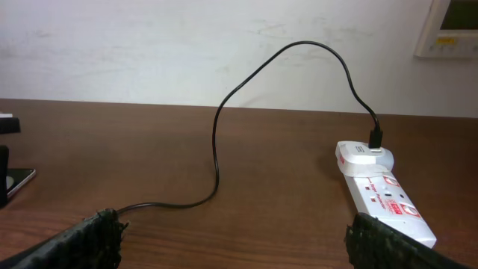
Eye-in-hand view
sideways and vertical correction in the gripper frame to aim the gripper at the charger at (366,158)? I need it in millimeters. right 186 millimeters, then down 107 millimeters
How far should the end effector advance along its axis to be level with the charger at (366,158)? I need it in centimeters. about 23.3 centimeters
